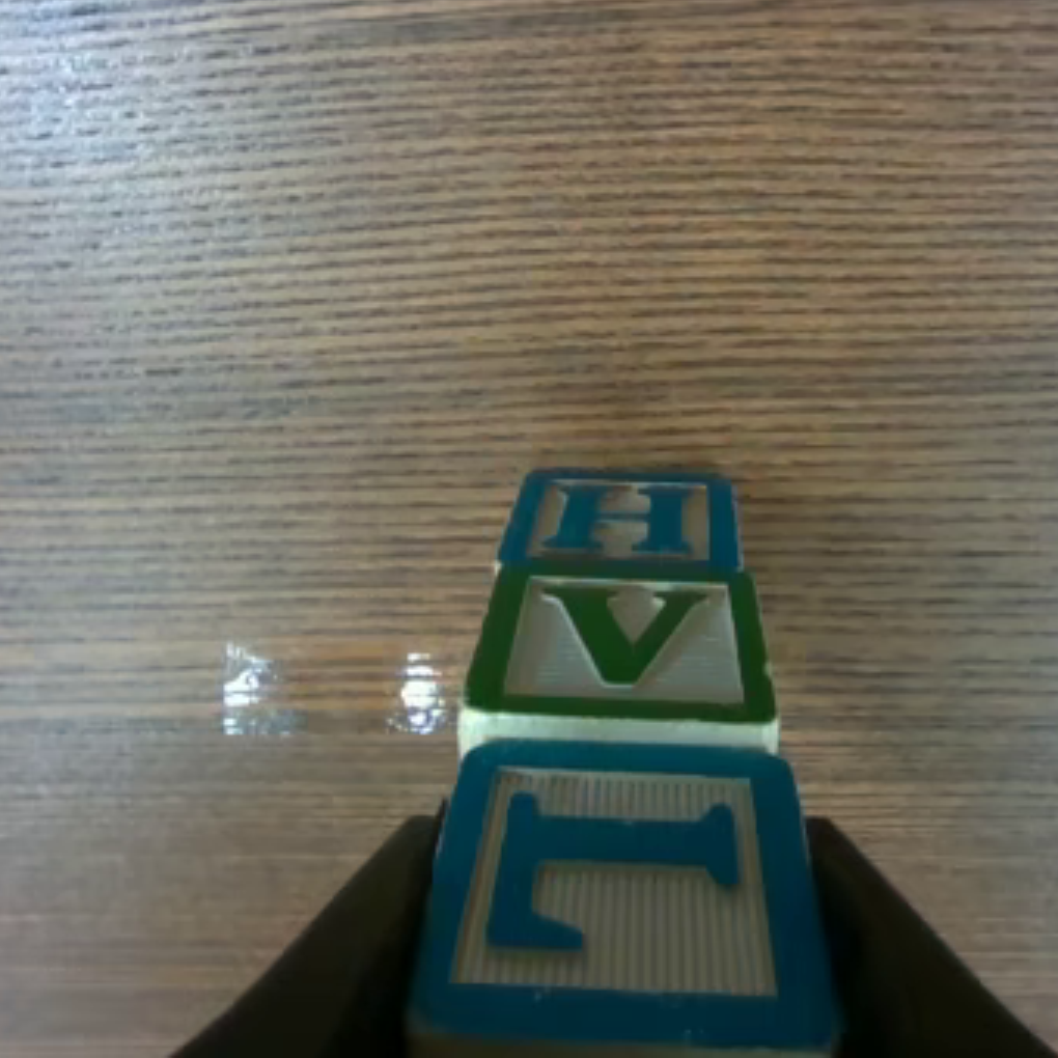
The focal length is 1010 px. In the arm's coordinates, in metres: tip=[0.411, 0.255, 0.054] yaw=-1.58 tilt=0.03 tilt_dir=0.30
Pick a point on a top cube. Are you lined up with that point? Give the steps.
Top cube: pixel (642, 518)
Where the gripper would land: (627, 560)
Error right in the picture ~ 0.002 m
Error up in the picture ~ 0.016 m
Picture right, in the arm's axes = (cos(yaw), sin(yaw)) = (cos(-1.58), sin(-1.58)) = (-0.009, -1.000)
Picture up, in the arm's axes = (-sin(yaw), cos(yaw)) = (1.000, -0.009)
Move = error right * picture right + error up * picture up = 0.002 * (-0.009, -1.000) + 0.016 * (1.000, -0.009) = (0.016, -0.002) m
New position = tip + move = (0.411, 0.255) + (0.016, -0.002) = (0.427, 0.253) m
Length of the move = sqrt(0.016**2 + (-0.002)**2) = 0.016 m
Lined up (within 0.02 m)? 0.016 < 0.02, so yes
